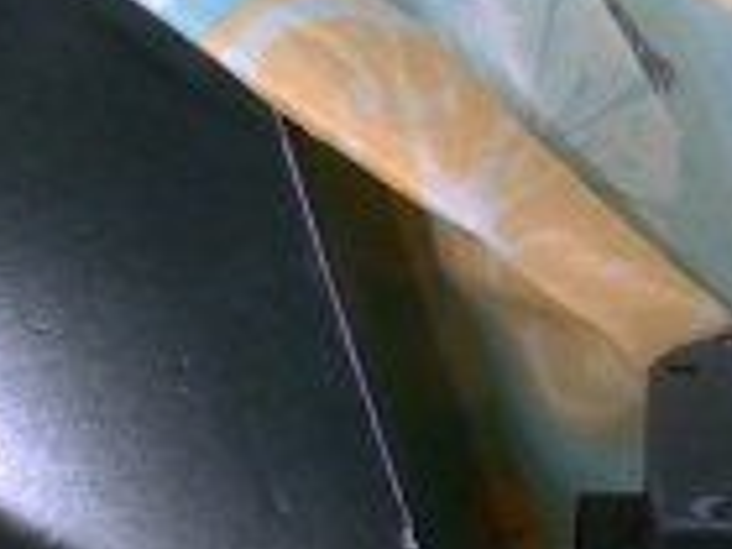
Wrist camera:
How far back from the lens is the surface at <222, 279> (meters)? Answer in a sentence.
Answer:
The surface at <222, 279> is at a depth of 0.132 m.
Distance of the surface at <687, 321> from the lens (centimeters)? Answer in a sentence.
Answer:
Along the camera's viewing axis, the surface at <687, 321> is 10.1 cm out.
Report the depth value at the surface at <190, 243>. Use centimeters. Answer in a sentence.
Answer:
The range from the camera to the surface at <190, 243> is 13.4 cm.
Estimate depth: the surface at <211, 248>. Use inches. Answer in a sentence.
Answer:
In this image, the depth of the surface at <211, 248> is roughly 5.3 in.
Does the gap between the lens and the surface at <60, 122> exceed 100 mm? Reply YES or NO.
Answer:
YES.
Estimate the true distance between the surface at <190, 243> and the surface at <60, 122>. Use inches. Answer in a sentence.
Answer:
Going straight from the surface at <190, 243> to the surface at <60, 122> covers 0.9 in.
